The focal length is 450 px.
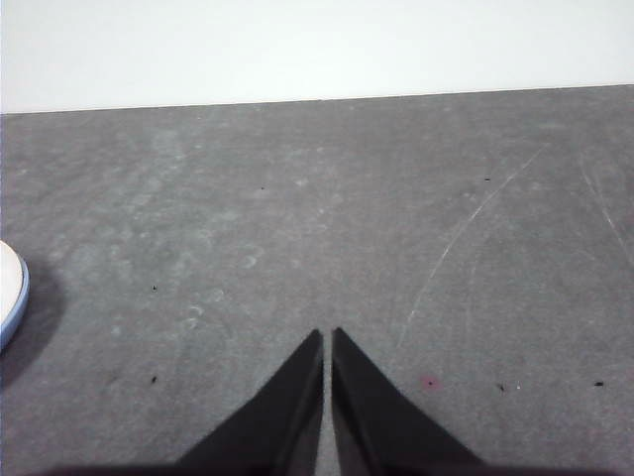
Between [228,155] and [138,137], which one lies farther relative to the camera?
[138,137]

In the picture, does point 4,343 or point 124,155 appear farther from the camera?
point 124,155

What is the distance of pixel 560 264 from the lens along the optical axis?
332 millimetres

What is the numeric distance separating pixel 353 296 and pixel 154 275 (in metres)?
0.155

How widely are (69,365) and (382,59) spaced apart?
1.888ft

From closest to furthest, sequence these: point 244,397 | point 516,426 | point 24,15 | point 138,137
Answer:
point 516,426 → point 244,397 → point 138,137 → point 24,15

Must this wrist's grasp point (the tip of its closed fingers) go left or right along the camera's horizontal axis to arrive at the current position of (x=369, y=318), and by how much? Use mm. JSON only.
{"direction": "right", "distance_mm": 29}

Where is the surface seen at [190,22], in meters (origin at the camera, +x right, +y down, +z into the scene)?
(-0.192, -0.307, 0.644)

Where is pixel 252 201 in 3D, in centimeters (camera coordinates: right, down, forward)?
(-7.1, -3.4, 43.6)

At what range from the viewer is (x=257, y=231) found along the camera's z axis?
0.390 meters

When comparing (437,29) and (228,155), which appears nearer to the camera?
(228,155)

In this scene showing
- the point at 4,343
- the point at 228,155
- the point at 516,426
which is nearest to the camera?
the point at 516,426

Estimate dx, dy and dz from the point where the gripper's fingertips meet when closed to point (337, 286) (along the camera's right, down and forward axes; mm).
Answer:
(8, 6, 200)

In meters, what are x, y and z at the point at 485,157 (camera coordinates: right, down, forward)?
(0.177, -0.088, 0.493)

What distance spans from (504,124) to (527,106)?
0.275 feet

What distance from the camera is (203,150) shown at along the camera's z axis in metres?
0.550

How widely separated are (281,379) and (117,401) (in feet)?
0.656

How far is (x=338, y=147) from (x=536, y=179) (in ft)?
0.725

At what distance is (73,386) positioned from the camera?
0.260 metres

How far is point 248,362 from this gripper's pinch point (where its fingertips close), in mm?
159

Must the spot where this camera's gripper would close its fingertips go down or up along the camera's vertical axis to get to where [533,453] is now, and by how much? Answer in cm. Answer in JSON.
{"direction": "down", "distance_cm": 7.4}

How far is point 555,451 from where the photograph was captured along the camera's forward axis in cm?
21.4

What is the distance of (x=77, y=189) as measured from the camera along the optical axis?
477mm

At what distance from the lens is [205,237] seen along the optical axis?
1.267 feet

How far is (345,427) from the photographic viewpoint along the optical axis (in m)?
0.098

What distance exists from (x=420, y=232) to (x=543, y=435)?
18.7 centimetres

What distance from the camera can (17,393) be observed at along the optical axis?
257 millimetres
